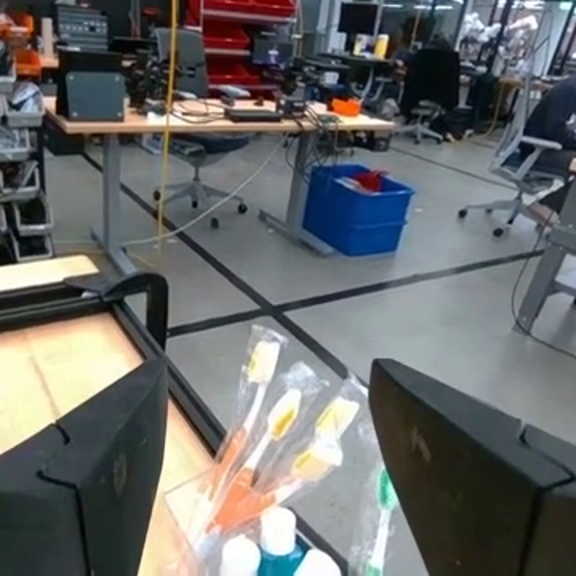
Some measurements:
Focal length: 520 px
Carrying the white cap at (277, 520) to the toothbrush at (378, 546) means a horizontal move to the right in the frame.
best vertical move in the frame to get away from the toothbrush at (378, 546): up
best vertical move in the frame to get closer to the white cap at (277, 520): down
